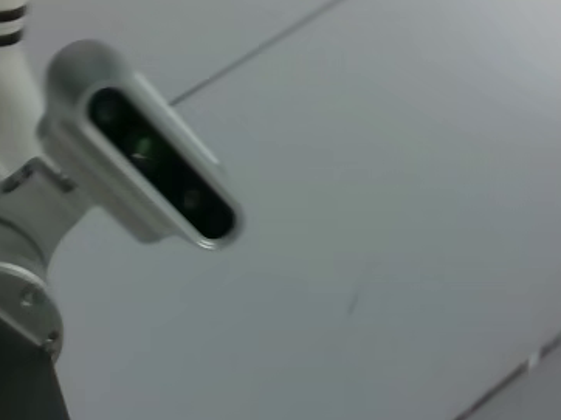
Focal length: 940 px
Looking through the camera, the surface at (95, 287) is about 84.5 centimeters away.
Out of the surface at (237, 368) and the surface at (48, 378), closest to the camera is the surface at (48, 378).
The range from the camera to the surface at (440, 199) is 93.3 centimeters.
